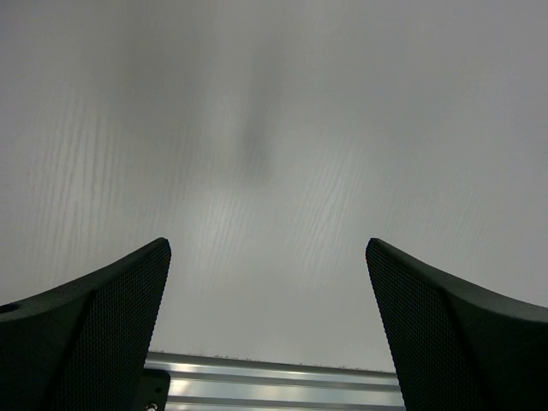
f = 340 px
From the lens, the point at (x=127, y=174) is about 0.275 metres away.
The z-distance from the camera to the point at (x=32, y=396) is 0.069 metres.
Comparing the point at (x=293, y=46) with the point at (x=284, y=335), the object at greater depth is the point at (x=284, y=335).
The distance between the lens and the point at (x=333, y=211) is 0.321 metres.
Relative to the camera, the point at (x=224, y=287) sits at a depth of 0.319 metres.
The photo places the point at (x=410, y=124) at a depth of 0.314 metres.
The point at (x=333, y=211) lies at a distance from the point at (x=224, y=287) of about 0.126 metres.
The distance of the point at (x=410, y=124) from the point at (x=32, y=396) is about 0.324 metres.
